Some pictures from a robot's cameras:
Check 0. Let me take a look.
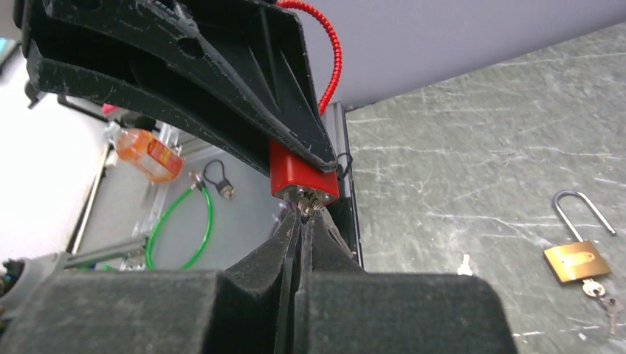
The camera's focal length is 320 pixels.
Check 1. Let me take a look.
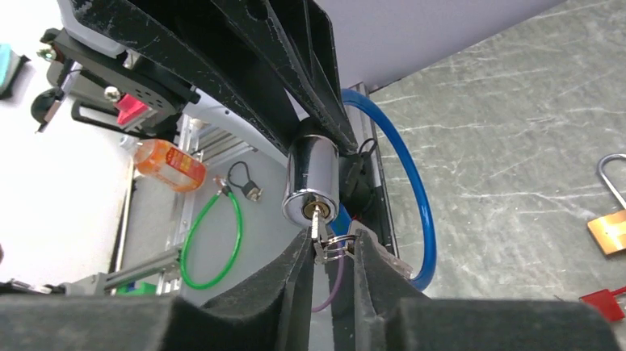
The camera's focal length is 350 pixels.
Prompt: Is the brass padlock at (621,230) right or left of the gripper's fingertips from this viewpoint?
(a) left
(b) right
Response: b

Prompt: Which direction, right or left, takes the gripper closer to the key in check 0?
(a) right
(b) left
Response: a

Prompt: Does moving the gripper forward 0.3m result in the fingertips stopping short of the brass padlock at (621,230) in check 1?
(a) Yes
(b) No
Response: b

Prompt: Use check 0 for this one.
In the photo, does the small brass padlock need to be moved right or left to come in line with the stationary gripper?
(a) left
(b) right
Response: a

